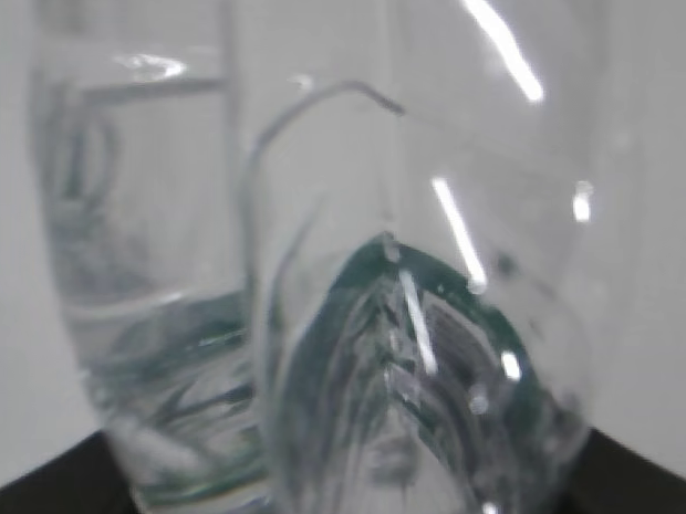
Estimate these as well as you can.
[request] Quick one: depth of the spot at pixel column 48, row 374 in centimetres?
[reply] 33.8
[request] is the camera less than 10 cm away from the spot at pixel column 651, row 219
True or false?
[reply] False.
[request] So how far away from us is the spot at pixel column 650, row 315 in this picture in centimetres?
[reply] 28.1
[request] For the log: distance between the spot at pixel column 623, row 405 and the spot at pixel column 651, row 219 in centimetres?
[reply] 9.6
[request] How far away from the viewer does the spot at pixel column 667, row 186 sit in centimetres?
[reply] 28.6
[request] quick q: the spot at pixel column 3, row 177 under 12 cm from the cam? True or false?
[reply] False.
